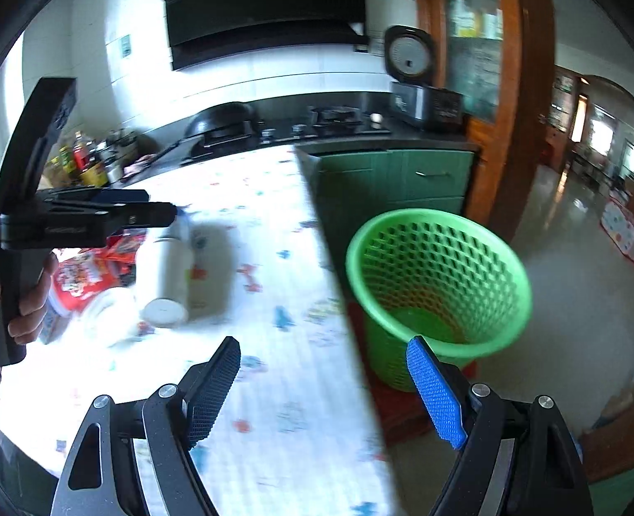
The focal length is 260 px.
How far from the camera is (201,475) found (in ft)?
0.425

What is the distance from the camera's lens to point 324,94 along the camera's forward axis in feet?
3.476

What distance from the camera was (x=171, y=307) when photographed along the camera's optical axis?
0.222 m

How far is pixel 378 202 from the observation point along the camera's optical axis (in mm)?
914

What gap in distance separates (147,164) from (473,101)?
1409 mm

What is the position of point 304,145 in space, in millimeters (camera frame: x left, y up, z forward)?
(40, 349, 741)

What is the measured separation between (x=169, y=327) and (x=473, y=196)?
1158 millimetres

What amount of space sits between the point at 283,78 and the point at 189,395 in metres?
1.291

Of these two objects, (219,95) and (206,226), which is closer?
(206,226)

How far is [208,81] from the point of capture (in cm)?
91.4

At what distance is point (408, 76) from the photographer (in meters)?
0.916

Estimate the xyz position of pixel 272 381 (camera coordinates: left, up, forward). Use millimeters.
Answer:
(39, -104, 197)

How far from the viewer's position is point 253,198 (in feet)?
1.452

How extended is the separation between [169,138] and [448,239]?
1283 mm

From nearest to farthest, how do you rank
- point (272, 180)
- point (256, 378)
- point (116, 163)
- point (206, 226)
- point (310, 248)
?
point (256, 378) < point (310, 248) < point (206, 226) < point (272, 180) < point (116, 163)

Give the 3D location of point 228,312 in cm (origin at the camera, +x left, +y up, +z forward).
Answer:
(9.5, -5.7, 25.6)

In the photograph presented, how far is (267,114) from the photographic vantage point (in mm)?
1072

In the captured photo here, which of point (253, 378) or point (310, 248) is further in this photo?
point (310, 248)

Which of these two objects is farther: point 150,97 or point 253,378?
point 150,97

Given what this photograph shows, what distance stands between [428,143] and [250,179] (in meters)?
0.652

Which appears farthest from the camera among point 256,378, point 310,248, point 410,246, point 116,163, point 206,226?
point 116,163

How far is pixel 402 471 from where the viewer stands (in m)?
0.623

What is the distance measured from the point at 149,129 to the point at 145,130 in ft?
0.093
